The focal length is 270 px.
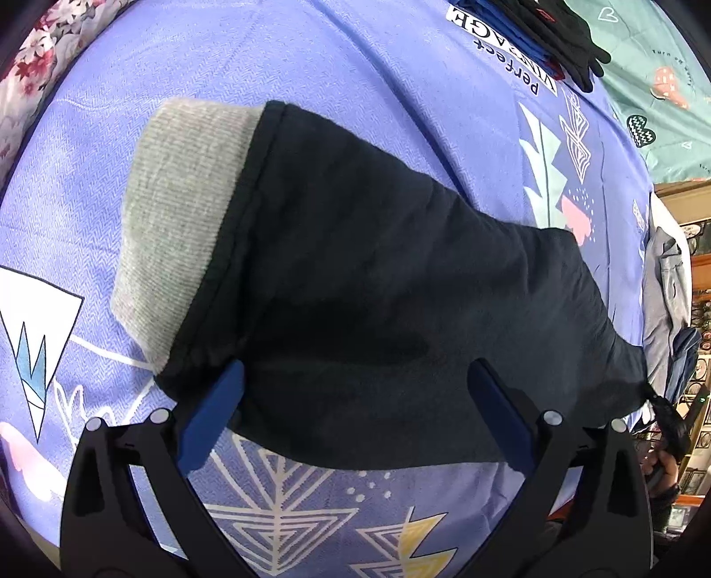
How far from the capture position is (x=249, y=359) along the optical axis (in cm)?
11.1

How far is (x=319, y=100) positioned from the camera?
133 mm

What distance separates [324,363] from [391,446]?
64 millimetres

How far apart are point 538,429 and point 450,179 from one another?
0.524 feet

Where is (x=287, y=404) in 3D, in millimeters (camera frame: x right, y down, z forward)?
(-31, 55, 115)

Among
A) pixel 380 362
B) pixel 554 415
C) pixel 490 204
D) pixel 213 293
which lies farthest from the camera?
pixel 490 204

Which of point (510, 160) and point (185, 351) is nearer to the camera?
point (185, 351)

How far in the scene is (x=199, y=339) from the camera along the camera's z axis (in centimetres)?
9.5

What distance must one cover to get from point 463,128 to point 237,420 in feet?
0.772

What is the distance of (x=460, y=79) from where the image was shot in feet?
0.565

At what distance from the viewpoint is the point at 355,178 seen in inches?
4.21

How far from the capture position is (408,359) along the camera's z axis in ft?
0.429

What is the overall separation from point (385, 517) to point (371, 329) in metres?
0.150

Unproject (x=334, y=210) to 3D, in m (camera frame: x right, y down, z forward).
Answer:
(-0.008, -0.030, 0.106)

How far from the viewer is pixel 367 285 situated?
0.389ft

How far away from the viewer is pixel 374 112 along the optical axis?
0.474 feet

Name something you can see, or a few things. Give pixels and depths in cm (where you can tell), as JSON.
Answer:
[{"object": "floral cloth", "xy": [26, 89]}, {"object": "green sheet", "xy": [658, 89]}, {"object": "grey ribbed waistband", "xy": [187, 213]}, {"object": "purple patterned sheet", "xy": [356, 67], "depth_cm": 14.0}]

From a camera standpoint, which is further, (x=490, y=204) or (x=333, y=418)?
(x=490, y=204)
